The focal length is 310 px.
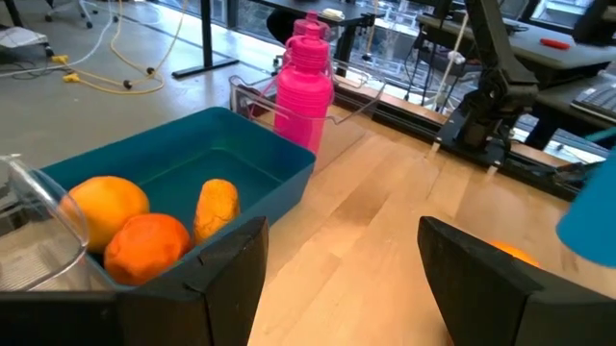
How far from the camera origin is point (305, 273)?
1.126 ft

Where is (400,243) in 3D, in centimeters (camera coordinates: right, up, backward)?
(11.6, -8.8, -40.4)

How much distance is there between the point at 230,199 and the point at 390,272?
7.95 inches

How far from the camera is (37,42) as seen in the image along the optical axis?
2.440m

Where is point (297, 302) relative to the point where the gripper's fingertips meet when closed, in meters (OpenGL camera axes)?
(-0.024, -0.109, -0.206)

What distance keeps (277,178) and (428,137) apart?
33.7 centimetres

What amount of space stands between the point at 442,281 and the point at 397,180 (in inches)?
17.21

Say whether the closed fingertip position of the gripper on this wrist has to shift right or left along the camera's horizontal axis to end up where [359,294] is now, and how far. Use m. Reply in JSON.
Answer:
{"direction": "right", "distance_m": 0.042}

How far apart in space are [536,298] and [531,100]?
0.574 m

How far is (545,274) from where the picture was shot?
6.6 centimetres

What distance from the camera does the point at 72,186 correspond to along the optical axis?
1.014 feet

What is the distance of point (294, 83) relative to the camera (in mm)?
406

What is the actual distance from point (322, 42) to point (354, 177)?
20.7 cm

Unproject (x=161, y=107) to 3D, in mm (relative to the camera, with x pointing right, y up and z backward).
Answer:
(-1066, 491, -2205)

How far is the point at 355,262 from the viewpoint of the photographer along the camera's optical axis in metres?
0.367

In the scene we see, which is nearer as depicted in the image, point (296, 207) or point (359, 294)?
point (359, 294)

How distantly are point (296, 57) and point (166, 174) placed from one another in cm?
23.8

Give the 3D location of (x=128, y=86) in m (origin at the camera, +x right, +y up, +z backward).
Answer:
(-1.359, 0.671, -2.301)

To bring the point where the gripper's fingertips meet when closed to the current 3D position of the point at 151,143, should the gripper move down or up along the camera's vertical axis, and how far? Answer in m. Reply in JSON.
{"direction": "up", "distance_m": 0.061}

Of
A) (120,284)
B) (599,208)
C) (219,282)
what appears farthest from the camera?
(599,208)

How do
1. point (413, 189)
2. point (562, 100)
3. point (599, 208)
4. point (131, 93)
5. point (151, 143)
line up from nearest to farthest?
point (599, 208) < point (151, 143) < point (413, 189) < point (562, 100) < point (131, 93)

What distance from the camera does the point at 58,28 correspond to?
114.68 inches

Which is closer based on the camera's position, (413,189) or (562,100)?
(413,189)

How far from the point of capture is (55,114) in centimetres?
191.6

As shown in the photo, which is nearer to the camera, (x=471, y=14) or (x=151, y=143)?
(x=151, y=143)

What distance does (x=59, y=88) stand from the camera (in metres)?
2.152

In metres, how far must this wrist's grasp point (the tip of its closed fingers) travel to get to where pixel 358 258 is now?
0.279
